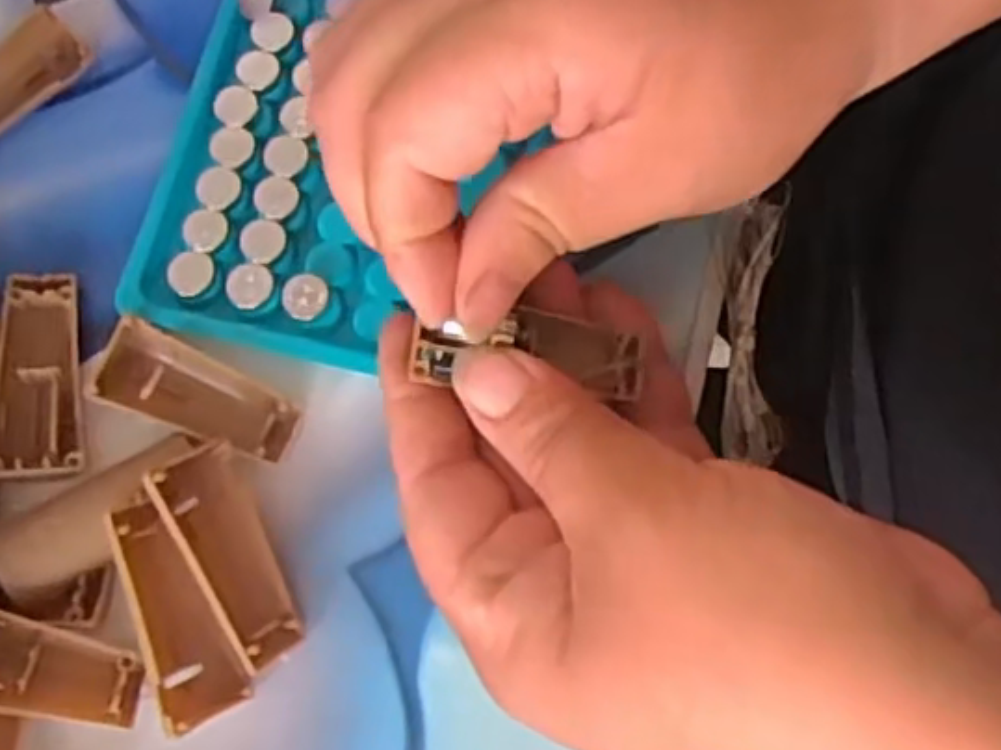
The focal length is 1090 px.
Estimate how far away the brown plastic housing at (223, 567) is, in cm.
24.8
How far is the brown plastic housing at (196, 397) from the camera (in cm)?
26.2
